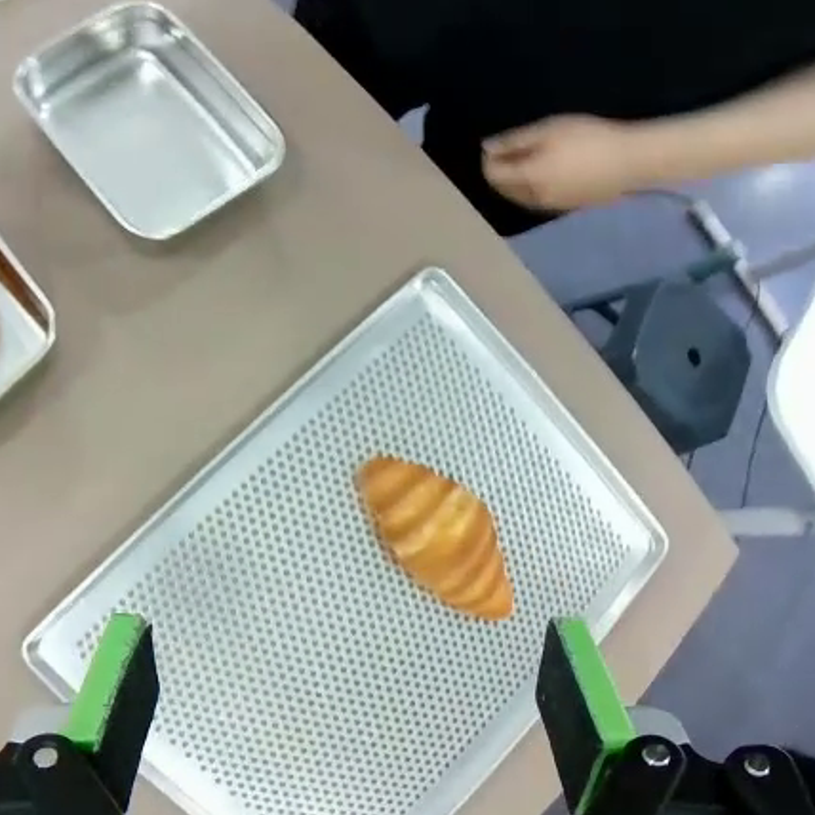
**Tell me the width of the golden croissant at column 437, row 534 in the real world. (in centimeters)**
7.0

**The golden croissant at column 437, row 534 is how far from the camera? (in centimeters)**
44.3

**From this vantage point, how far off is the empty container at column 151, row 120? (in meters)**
0.472

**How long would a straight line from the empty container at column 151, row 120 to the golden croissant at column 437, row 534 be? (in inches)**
14.5

